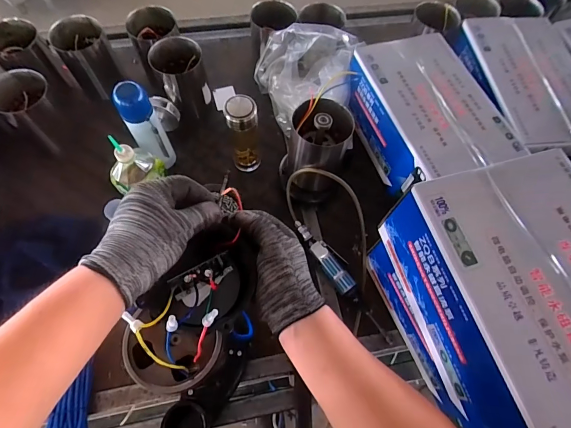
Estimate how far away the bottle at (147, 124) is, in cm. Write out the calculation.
Edges: (122, 81), (167, 168)
Physical size ~ 21.3 cm
Size in the image = sqrt((167 - 122)**2 + (168 - 81)**2) = 98 px
Focal length ~ 340 px
Distance = focal length * physical size / size in the image = 340 * 21.3 / 98 = 73.9 cm
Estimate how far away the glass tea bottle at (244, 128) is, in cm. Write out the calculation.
Edges: (239, 94), (243, 171)
Physical size ~ 17.9 cm
Size in the image = sqrt((243 - 239)**2 + (171 - 94)**2) = 77 px
Distance = focal length * physical size / size in the image = 340 * 17.9 / 77 = 79.0 cm
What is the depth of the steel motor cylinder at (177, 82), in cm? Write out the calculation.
Edges: (162, 38), (206, 116)
Physical size ~ 22.9 cm
Size in the image = sqrt((206 - 162)**2 + (116 - 38)**2) = 90 px
Distance = focal length * physical size / size in the image = 340 * 22.9 / 90 = 86.5 cm
